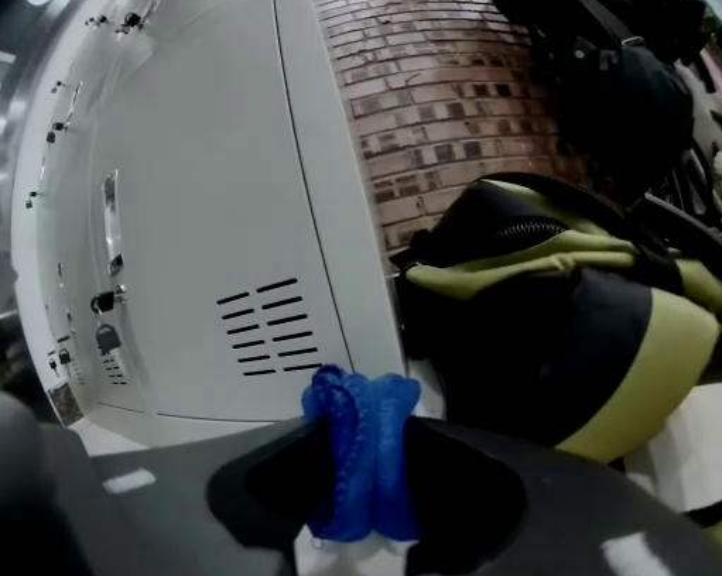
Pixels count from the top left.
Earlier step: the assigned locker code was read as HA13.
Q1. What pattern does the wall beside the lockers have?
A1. Reddish-brown brickwork

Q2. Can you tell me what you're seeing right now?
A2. I see a bunched blue item held in my gripper in front of pale metal lockers with locks, with a black and yellow-green bag and a brick wall to the right.

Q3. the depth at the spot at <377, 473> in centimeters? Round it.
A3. 7

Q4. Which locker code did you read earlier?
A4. The locker code I read earlier was HA13.

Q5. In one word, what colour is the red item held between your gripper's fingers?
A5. Blue

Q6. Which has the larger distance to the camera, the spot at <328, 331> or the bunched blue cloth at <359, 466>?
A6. spot at <328, 331>

